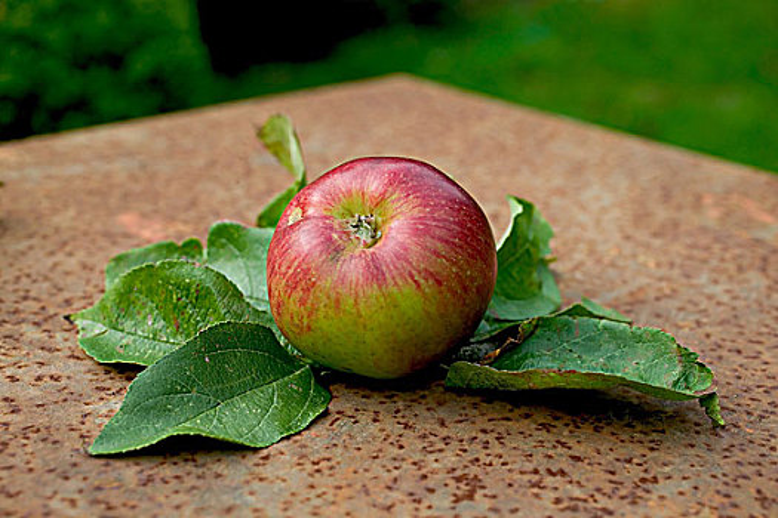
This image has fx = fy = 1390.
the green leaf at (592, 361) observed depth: 17.4 inches.
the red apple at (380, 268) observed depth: 16.8 inches.
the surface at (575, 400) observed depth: 17.9 inches.
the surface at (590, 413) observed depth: 17.6 inches.
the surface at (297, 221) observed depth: 17.6 inches.
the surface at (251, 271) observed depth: 19.7 inches.
